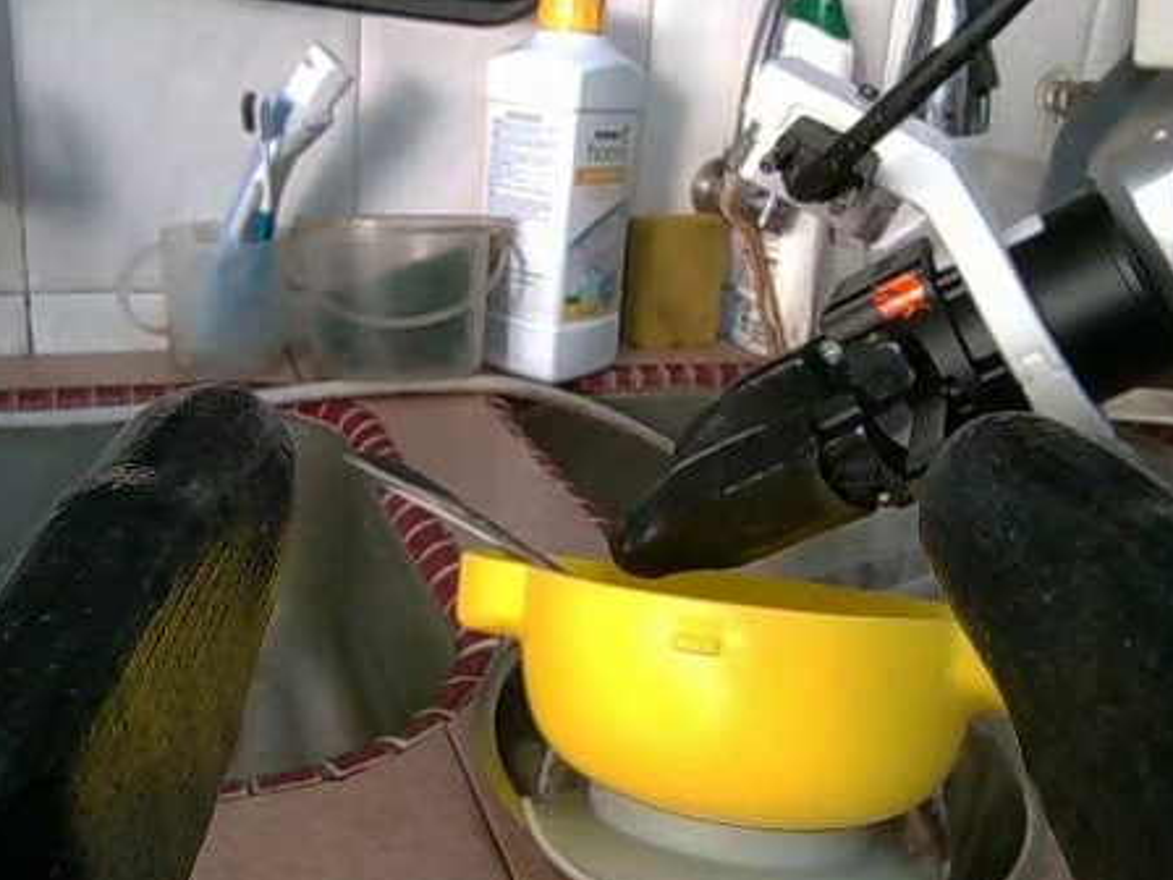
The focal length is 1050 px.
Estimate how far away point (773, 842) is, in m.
0.236
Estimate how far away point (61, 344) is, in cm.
63.4
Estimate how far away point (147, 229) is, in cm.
63.4
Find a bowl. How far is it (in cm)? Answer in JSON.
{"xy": [716, 695], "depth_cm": 21.9}
